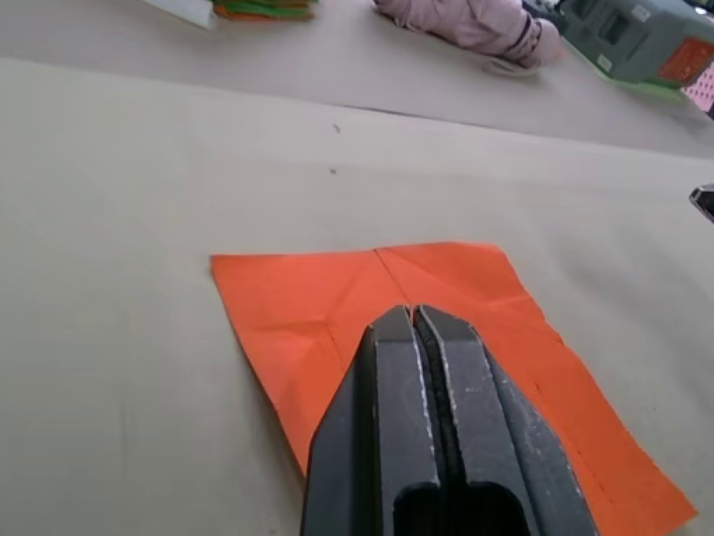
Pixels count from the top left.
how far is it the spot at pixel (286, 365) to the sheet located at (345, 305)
The actual distance between the spot at pixel (286, 365) and the sheet located at (345, 305) is close to 1.5 in.

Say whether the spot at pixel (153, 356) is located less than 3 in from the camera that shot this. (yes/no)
no

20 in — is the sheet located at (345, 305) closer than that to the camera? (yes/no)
yes

